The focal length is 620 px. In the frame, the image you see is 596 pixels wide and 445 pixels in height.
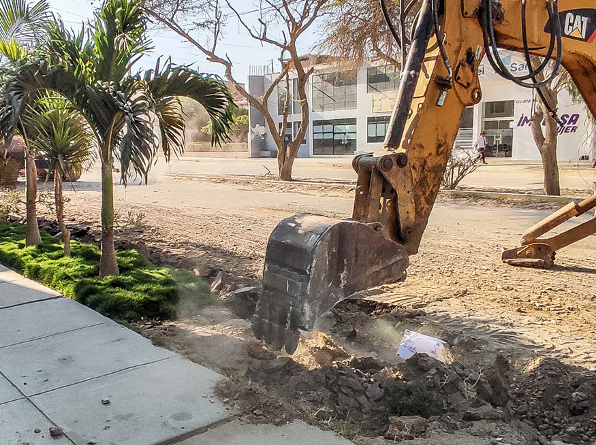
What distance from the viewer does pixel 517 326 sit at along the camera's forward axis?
5114 millimetres

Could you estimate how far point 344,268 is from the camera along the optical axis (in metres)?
3.54

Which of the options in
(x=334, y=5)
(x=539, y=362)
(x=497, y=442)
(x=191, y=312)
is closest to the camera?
(x=497, y=442)

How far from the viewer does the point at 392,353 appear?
468cm

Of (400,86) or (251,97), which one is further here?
(251,97)

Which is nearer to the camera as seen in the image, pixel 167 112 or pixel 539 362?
pixel 539 362

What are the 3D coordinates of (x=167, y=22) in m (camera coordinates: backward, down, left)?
(-22.07, -7.21, 4.76)

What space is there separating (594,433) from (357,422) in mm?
1327

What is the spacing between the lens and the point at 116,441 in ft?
10.4

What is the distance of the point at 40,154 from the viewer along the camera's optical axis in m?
9.18

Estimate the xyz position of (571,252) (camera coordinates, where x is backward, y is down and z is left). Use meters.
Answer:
(-8.10, 0.39, -3.45)

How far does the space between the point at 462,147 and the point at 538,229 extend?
2717cm

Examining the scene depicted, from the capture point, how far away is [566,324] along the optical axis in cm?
520

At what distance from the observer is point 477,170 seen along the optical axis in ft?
84.4

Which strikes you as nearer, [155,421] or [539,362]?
[155,421]

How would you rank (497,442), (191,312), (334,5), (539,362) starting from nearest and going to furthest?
1. (497,442)
2. (539,362)
3. (191,312)
4. (334,5)

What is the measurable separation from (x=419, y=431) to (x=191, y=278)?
377cm

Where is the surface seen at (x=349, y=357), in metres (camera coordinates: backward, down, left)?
(-4.31, 0.94, -0.34)

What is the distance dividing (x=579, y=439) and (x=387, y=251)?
1.46 m

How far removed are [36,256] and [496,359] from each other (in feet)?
18.0

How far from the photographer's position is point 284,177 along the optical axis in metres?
22.0

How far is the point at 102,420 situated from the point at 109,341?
4.47 ft

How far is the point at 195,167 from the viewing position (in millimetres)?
33640
